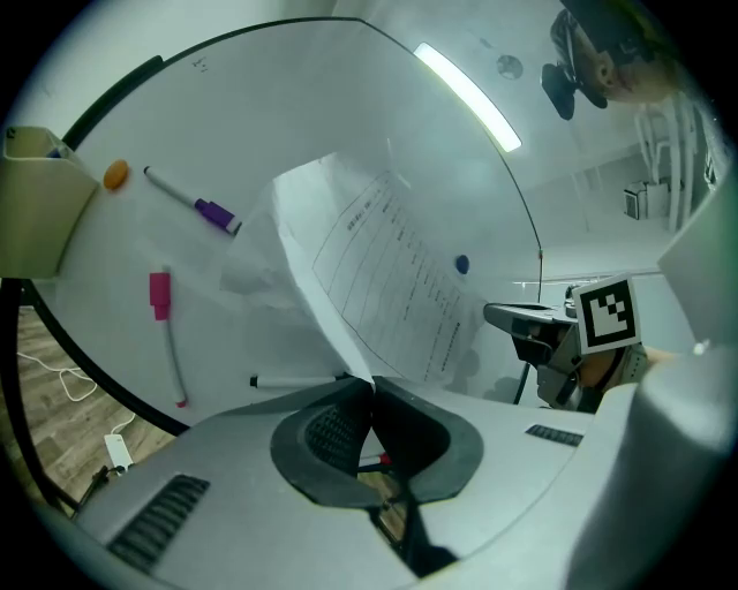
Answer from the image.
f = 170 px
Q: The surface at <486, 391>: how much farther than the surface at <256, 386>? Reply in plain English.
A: Approximately 0.216 meters.
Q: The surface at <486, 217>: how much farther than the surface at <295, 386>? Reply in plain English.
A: Approximately 0.175 meters.
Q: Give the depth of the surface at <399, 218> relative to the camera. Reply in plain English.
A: 0.203 meters.
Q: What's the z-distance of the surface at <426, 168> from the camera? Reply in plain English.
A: 0.231 meters or so.
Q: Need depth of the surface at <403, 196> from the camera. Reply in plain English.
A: I'd estimate 0.206 meters.
